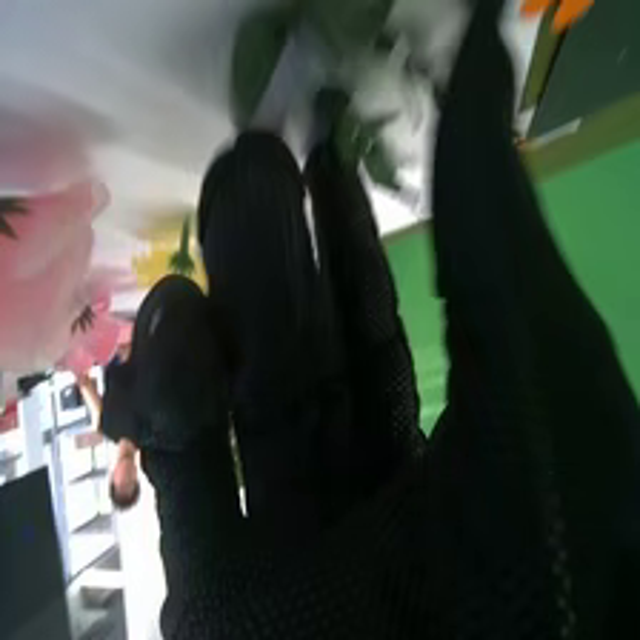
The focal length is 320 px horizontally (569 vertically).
Prompt: Work out how far the point at <161, 252> is from the camera's viewpoint.
Response: 16.2 centimetres

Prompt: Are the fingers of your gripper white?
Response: No, they're black.

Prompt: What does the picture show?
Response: Black gripper fingers fill much of a blurry, tilted view of a room, with pink and yellow flowers, green leaves, a bright green surface, and a person near white shelves in the background.

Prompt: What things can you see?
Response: Black gripper fingers, colorful flowers, green leaves, a person, shelves, a green surface.

